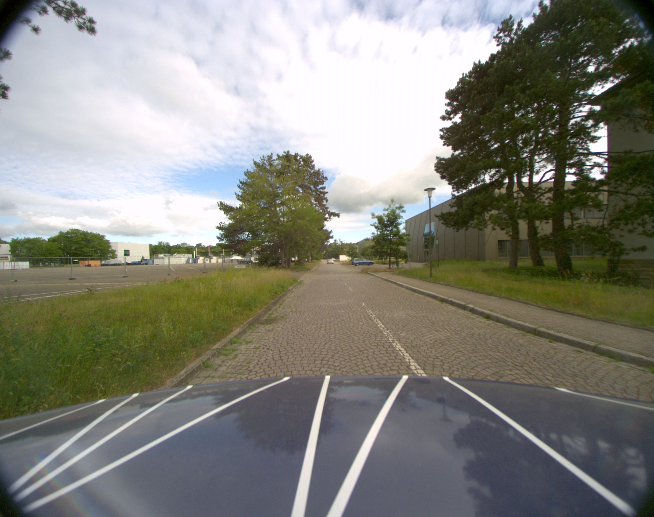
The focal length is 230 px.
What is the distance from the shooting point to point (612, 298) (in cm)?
643

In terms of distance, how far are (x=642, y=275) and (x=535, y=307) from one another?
15.0 m

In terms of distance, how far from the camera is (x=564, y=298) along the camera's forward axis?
21.1 feet

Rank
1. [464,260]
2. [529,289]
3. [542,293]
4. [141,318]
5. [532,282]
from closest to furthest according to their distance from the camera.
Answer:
[141,318]
[542,293]
[529,289]
[532,282]
[464,260]

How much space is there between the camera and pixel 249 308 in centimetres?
660

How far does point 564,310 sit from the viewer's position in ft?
19.8

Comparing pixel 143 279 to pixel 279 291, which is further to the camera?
pixel 143 279

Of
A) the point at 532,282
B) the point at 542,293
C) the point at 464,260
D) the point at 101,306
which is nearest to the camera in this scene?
the point at 101,306

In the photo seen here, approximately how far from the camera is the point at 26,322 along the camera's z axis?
194 inches

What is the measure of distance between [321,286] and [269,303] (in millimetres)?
5611

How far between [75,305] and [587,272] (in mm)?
26680

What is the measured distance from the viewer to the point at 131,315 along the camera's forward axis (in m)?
5.85

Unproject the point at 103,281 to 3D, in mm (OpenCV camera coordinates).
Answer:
(-19038, 1703, 19427)

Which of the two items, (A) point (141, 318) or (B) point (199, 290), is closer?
(A) point (141, 318)

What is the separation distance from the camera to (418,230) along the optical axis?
4691cm

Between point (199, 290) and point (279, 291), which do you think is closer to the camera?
point (199, 290)

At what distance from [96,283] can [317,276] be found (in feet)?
55.8

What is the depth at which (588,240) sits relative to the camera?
34.7 ft

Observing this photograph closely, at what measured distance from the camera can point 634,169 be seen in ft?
31.6

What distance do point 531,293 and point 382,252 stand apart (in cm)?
1620

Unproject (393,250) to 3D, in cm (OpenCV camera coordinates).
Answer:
(661, -108, 2332)

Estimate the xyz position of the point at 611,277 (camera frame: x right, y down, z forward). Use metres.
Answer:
(18.47, 1.08, 14.99)

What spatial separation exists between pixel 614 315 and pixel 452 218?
12177mm
